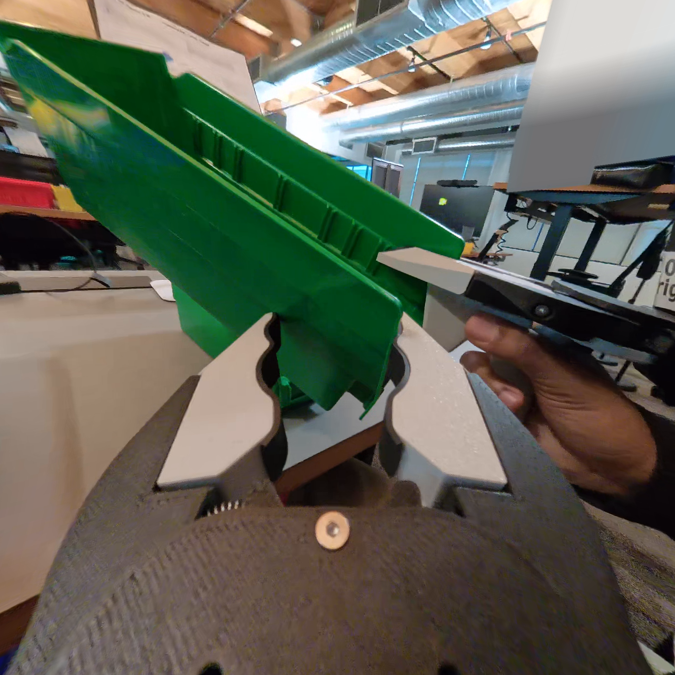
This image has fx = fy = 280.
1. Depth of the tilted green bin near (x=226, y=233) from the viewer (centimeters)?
13.0 cm
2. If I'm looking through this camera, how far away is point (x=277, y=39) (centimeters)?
468.4 cm
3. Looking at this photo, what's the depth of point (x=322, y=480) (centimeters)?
32.0 cm
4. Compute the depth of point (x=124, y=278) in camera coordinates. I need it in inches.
26.3 in
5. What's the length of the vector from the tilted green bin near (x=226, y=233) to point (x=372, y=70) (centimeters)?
652.6 cm
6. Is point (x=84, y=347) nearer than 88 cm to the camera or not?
yes
